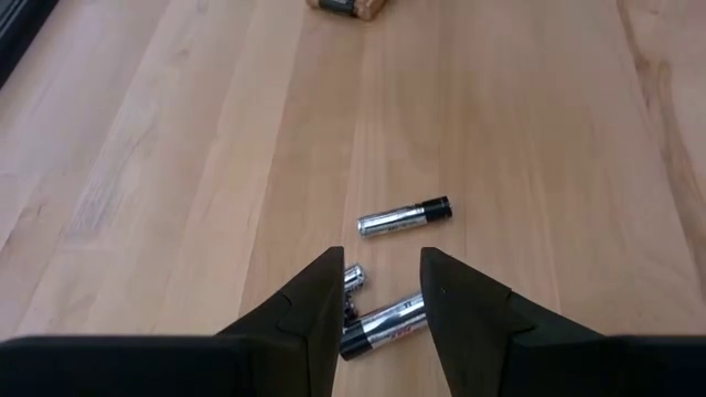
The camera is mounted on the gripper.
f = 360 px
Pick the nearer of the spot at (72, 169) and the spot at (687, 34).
The spot at (687, 34)
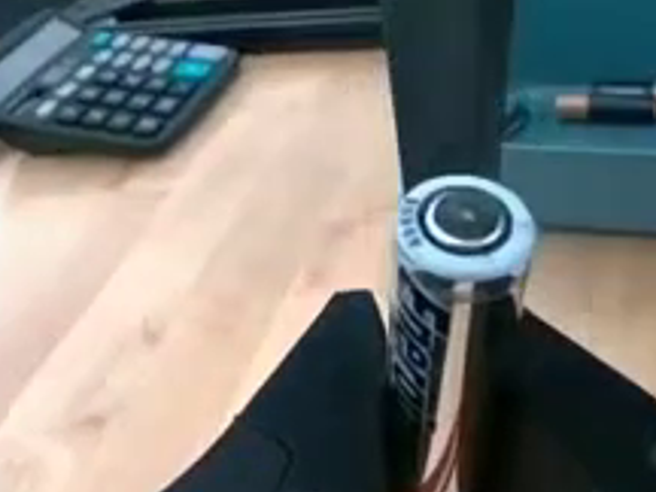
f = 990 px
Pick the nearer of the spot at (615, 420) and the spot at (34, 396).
The spot at (615, 420)
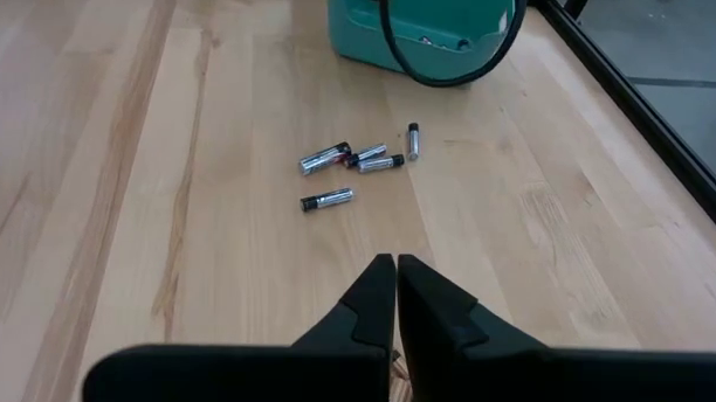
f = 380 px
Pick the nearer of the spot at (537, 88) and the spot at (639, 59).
The spot at (537, 88)
